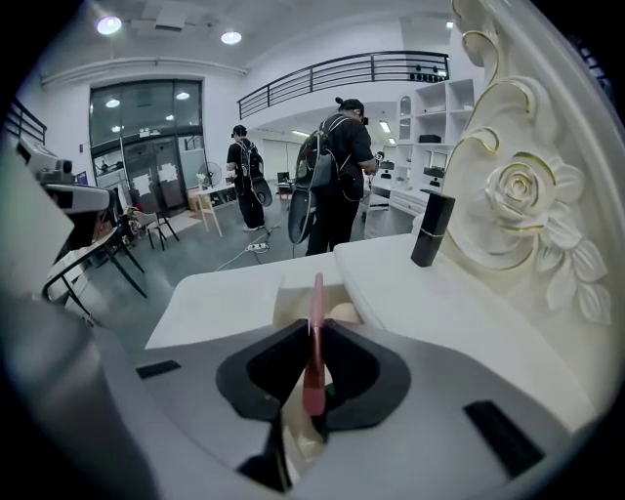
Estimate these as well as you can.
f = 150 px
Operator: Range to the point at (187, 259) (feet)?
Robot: 6
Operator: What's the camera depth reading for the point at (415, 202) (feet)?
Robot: 4
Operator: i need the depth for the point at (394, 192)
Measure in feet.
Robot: 4
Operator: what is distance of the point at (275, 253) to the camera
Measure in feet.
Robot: 6
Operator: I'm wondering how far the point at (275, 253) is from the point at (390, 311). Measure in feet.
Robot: 6
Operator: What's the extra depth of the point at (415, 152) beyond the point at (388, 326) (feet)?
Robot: 4
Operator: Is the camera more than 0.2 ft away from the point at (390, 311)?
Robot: Yes.
